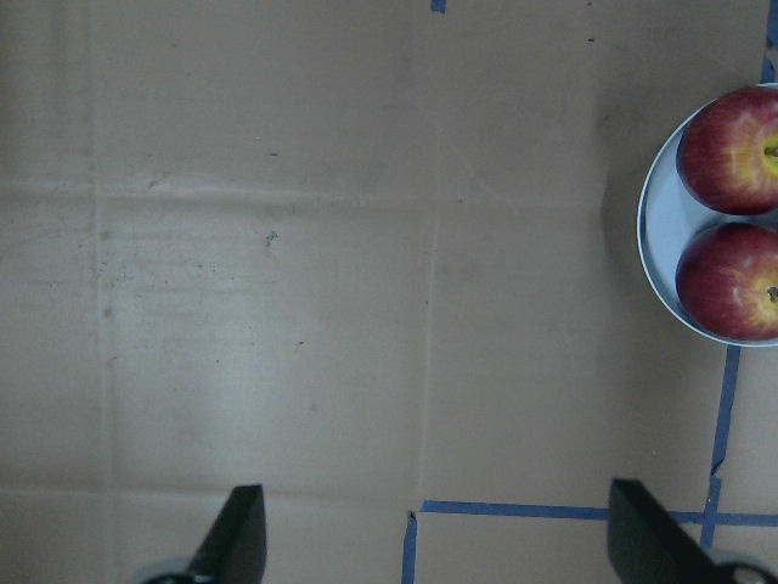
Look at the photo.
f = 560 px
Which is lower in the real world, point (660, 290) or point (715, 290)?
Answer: point (660, 290)
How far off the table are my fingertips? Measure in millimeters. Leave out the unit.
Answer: 267
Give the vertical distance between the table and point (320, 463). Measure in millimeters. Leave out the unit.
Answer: 0
